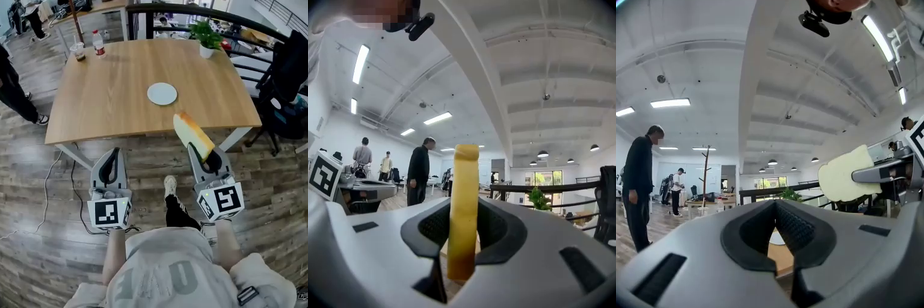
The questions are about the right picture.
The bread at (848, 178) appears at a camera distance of 0.17 m.
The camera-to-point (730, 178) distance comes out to 5.57 m.
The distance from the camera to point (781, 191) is 1.24 m.
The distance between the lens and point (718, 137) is 4.94 m.
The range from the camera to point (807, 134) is 5.52 m.
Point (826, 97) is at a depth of 2.84 m.
